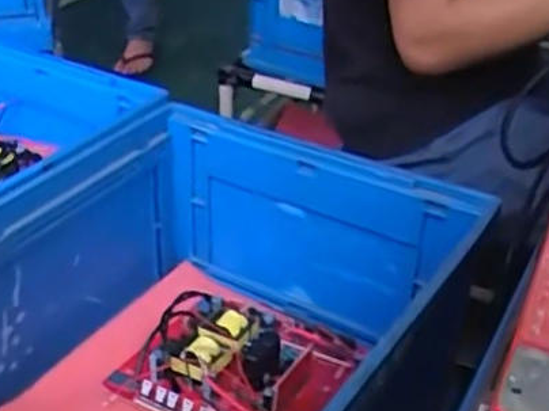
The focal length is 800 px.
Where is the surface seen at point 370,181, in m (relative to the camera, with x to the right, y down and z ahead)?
(0.087, -0.023, 0.759)

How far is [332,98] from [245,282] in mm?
288

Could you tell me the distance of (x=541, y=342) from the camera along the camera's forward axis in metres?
0.303

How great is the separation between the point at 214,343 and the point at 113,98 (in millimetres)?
303

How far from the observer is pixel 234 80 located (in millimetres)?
1511

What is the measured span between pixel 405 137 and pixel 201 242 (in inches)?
11.27

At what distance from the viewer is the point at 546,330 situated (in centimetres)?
30.9

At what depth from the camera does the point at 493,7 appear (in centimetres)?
83.3

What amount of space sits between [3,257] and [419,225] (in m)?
0.378

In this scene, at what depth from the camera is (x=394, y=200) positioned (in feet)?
2.482

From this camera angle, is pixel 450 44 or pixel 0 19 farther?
pixel 0 19

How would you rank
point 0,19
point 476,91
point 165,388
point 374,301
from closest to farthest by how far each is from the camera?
point 165,388 < point 374,301 < point 476,91 < point 0,19

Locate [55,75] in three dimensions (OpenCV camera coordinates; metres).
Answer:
(-0.254, -0.151, 0.911)

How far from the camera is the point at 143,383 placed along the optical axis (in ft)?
2.446

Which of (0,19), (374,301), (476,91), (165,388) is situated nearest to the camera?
(165,388)

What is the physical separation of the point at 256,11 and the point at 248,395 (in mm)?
859

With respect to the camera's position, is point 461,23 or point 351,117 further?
point 351,117

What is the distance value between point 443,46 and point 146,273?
0.408 metres

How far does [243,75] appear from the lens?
1.497 metres

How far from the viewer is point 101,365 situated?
2.543 feet

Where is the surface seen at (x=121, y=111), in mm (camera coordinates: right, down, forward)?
(-170, -104, 882)

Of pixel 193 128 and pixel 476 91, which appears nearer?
pixel 193 128

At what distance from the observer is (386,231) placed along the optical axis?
2.558 ft
